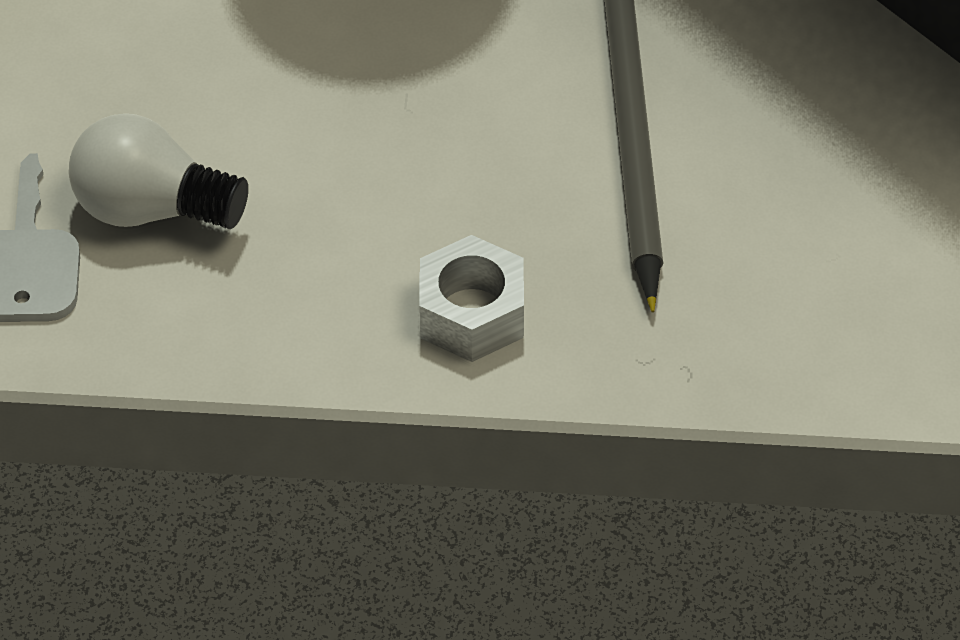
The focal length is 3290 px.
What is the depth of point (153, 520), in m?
1.746
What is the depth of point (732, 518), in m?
1.746
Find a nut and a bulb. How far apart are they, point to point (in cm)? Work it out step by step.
Nut: at (465, 273), depth ≈ 82.0 cm
Bulb: at (148, 177), depth ≈ 81.8 cm
Offset across the image ≈ 8.2 cm
Depth offset = 82.0 - 81.8 = 0.2 cm
Distance = √(offset across the image² + depth offset²) = √(8.2² + 0.2²) = 8.2 cm
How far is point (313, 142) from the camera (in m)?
0.855
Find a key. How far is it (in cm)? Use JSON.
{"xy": [36, 259], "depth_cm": 82.8}
